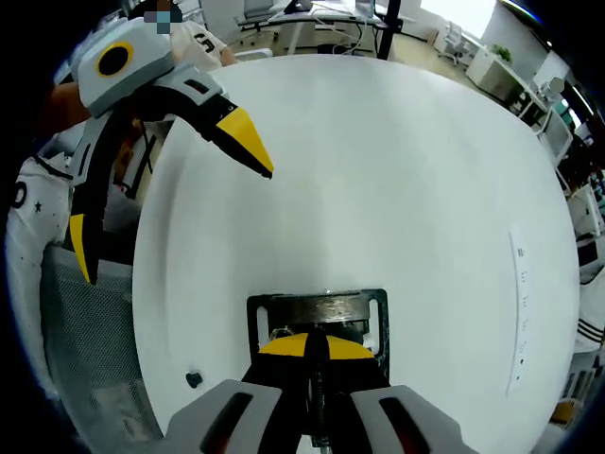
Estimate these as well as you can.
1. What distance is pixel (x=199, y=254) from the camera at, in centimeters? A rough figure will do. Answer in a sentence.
Measured from the camera, pixel (x=199, y=254) is 20 centimeters away.
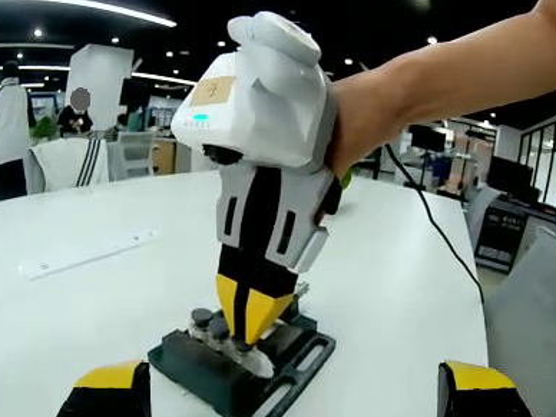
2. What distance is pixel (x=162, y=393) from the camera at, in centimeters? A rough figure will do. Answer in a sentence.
Measured from the camera, pixel (x=162, y=393) is 21 centimeters away.
